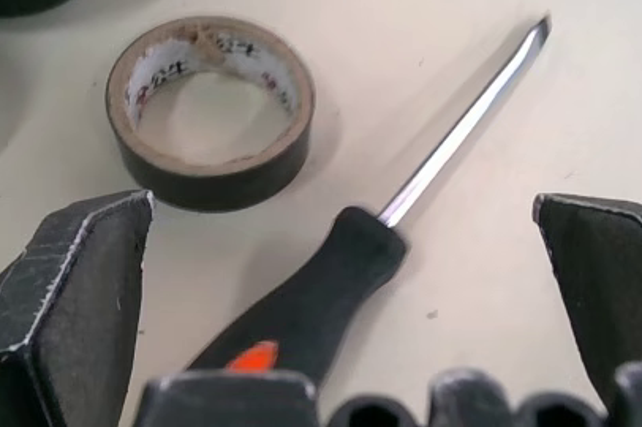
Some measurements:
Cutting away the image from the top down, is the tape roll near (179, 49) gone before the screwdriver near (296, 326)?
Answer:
yes
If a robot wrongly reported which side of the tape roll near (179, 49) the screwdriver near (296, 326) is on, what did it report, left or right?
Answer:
left
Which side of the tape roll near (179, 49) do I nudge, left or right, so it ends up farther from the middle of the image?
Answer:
right
